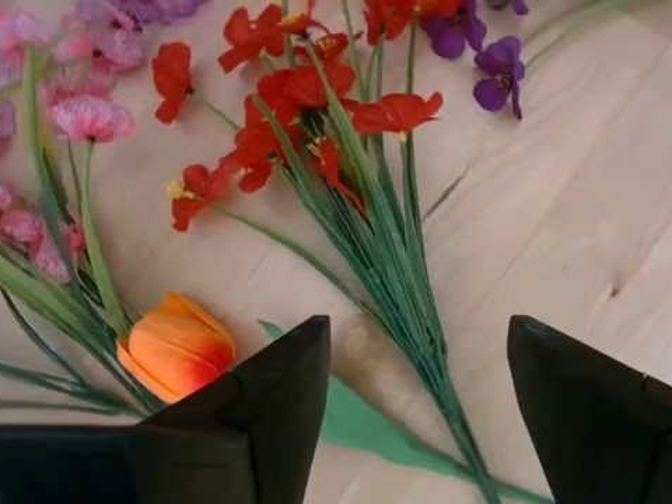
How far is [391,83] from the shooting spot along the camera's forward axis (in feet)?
0.714

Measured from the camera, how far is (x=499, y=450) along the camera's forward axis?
0.197 metres

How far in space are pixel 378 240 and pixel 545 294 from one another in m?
0.082

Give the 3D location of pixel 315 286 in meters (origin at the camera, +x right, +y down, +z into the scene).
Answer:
(-0.009, 0.016, 0.212)

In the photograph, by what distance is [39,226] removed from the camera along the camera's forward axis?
199 millimetres

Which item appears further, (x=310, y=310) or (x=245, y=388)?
(x=310, y=310)

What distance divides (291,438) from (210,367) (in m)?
0.117

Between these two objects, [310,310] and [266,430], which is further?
[310,310]

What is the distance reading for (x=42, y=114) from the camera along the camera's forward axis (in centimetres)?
21.2

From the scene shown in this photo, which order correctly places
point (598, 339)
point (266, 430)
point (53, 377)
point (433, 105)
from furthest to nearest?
1. point (53, 377)
2. point (598, 339)
3. point (433, 105)
4. point (266, 430)

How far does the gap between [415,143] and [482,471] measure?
0.152 metres

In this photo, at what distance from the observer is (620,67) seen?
0.207m

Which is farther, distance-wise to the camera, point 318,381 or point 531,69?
point 531,69

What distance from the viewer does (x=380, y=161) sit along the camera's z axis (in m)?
0.188

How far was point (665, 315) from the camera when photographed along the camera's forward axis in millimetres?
195

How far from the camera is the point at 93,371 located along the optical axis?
0.218 m

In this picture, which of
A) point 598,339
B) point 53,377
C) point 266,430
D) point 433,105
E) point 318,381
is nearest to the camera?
point 266,430

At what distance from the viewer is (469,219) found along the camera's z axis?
208 mm

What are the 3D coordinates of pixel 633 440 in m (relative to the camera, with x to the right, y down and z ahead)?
(0.040, 0.025, 0.058)

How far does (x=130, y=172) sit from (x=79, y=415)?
0.116 metres

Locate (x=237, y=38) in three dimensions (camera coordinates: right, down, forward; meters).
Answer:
(-0.044, -0.095, 0.205)

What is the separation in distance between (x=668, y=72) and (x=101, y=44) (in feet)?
0.872
